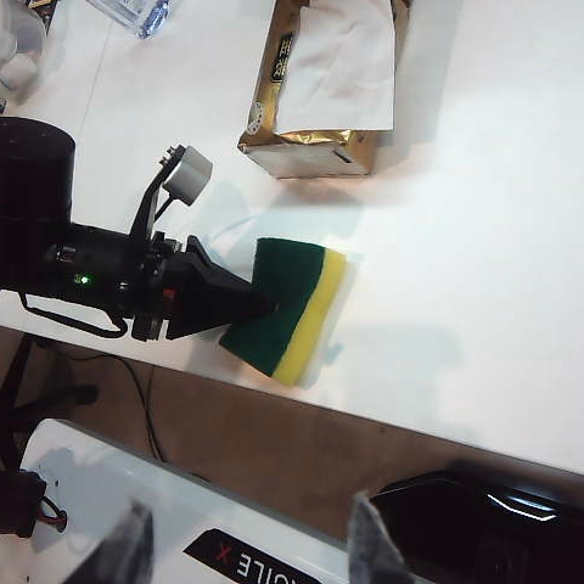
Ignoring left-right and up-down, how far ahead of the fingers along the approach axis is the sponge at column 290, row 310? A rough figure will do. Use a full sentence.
Measured along the approach axis, the fingertips are short of the sponge at column 290, row 310 by 28 cm.

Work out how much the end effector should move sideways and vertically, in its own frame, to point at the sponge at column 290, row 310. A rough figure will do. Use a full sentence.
To line the gripper up with the sponge at column 290, row 310 in its own frame, it should move 1 cm to the left and 14 cm down.

